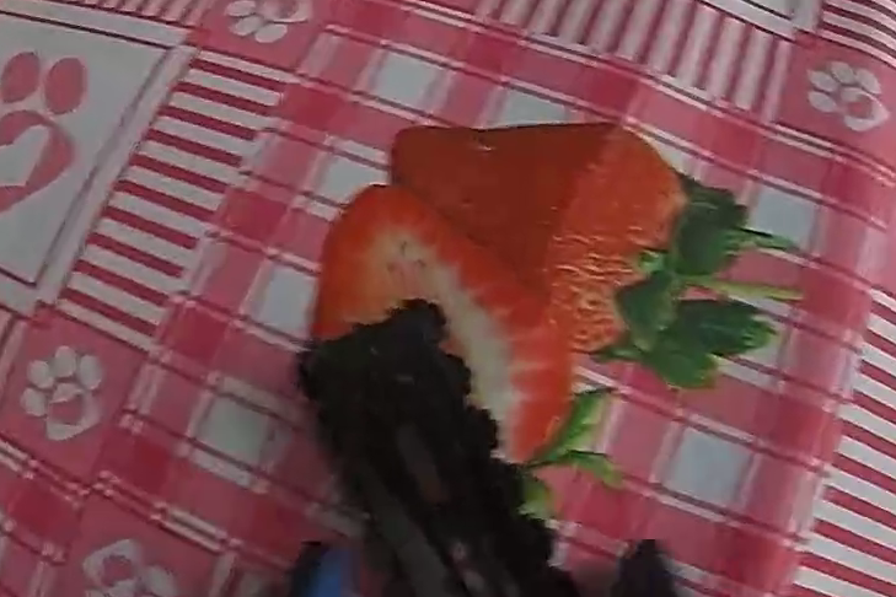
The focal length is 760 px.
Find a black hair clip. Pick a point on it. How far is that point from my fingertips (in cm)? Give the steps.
Where the fingertips would meet: pixel (484, 583), depth: about 12.9 cm
Black hair clip: pixel (473, 581), depth: about 11.9 cm
Ahead = object depth - fingertip depth = 11.9 - 12.9 = -1.0 cm
Right of the fingertips: about -0.2 cm
Down from the fingertips: about -0.3 cm
Total distance = sqrt(ahead^2 + right^2 + down^2) = sqrt((-1.0)^2 + (-0.2)^2 + (-0.3)^2) = 1.1 cm
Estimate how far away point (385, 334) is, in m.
0.124
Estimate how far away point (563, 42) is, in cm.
14.9
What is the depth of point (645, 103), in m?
0.145
